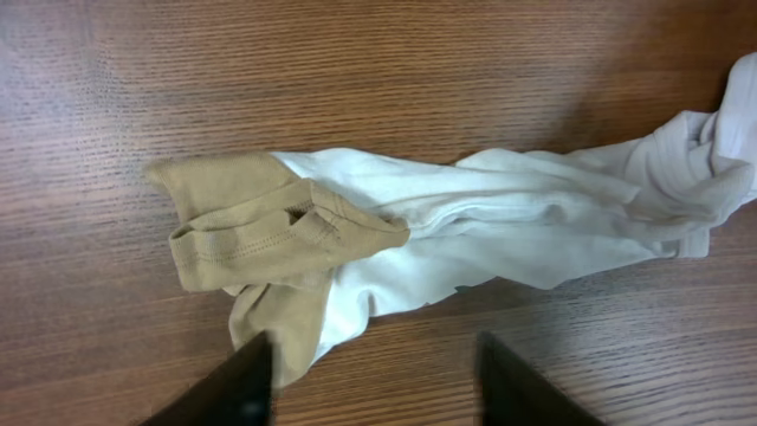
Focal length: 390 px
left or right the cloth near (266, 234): left
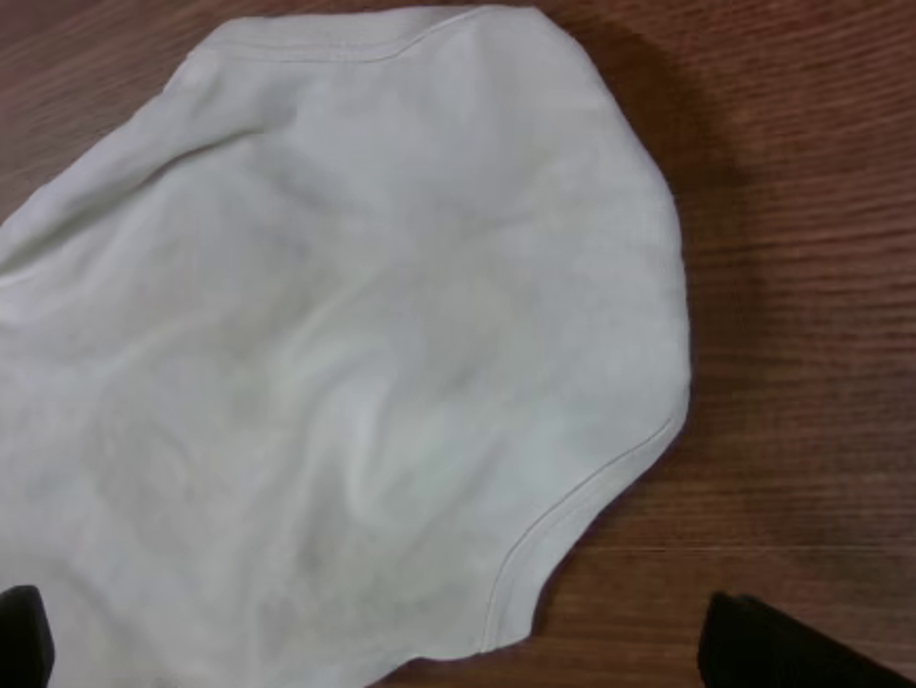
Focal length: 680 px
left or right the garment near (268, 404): left
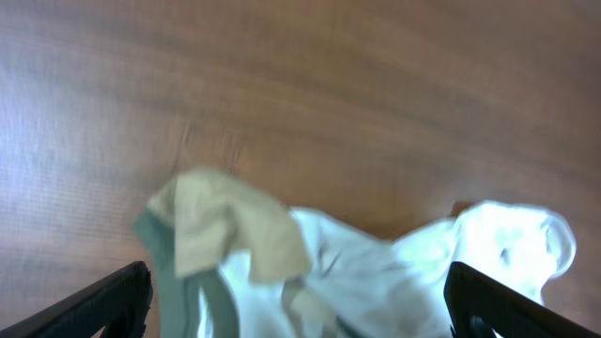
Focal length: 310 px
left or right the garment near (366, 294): right
